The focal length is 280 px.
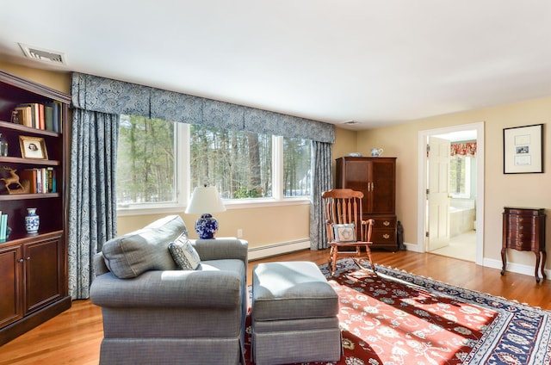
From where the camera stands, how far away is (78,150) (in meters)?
2.65

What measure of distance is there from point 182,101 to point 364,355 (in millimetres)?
3041

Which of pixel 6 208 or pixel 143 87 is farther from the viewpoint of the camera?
pixel 143 87

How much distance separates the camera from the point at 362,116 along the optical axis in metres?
4.29

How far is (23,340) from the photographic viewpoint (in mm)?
2020

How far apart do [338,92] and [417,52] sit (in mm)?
1053

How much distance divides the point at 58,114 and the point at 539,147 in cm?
526

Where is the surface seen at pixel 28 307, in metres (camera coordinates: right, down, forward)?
(-1.94, 0.99, 2.17)

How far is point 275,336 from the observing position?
169cm

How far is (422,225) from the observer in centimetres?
454

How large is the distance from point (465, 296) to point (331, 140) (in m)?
2.95

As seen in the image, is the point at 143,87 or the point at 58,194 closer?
the point at 58,194

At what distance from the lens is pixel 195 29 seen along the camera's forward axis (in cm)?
189

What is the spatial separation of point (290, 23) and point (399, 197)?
3.92 meters

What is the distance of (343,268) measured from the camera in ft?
11.8

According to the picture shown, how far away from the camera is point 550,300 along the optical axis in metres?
2.65

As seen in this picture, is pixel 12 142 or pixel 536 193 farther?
pixel 536 193

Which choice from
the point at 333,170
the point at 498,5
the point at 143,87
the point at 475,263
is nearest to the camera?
the point at 498,5

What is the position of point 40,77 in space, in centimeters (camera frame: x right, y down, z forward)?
(-218, -98, 256)

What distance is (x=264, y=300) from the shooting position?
171 centimetres

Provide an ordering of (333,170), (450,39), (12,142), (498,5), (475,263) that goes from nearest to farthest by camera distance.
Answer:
(498,5), (450,39), (12,142), (475,263), (333,170)

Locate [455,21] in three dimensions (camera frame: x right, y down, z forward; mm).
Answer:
(1165, -1037, 1781)

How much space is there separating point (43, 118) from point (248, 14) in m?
2.05
